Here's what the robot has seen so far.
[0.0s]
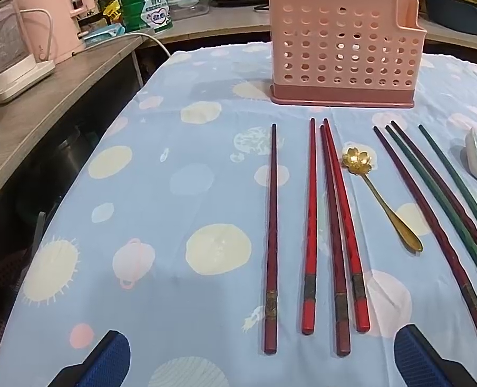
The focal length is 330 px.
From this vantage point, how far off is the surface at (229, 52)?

Approx. 55.2 centimetres

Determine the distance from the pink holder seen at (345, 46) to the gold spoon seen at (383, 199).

Approx. 18.4 centimetres

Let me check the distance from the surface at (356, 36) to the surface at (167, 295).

Approx. 32.1 centimetres

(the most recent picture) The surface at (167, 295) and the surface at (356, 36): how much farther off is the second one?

Approx. 11.2 centimetres

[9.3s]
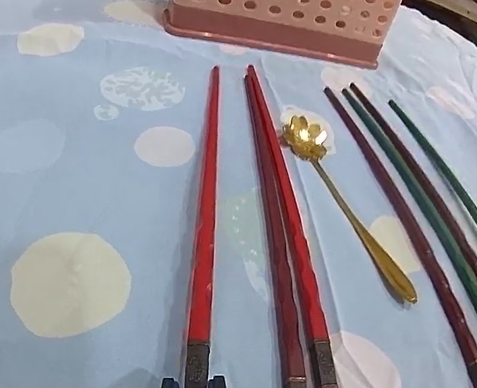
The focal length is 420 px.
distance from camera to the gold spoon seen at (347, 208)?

Approx. 20.6 centimetres

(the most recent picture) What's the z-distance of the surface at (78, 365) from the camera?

Approx. 12.3 centimetres

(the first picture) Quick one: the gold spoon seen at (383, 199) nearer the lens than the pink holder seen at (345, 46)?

Yes

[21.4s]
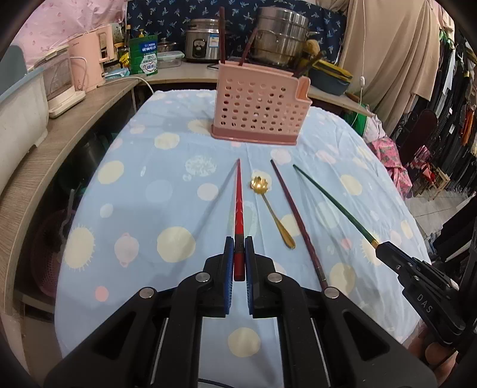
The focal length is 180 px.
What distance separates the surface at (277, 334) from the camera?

Approx. 15.1 centimetres

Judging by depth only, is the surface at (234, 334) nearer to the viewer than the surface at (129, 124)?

Yes

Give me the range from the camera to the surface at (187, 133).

Approx. 33.6 centimetres

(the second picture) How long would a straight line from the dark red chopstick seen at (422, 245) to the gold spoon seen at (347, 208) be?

Approx. 4.4 centimetres

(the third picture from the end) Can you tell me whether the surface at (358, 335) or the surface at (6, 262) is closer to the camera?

The surface at (358, 335)

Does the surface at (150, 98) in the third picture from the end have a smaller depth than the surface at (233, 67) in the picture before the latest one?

No

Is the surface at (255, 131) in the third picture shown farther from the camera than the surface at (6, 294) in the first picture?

No

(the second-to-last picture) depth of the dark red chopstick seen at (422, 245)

Approx. 19.8 centimetres

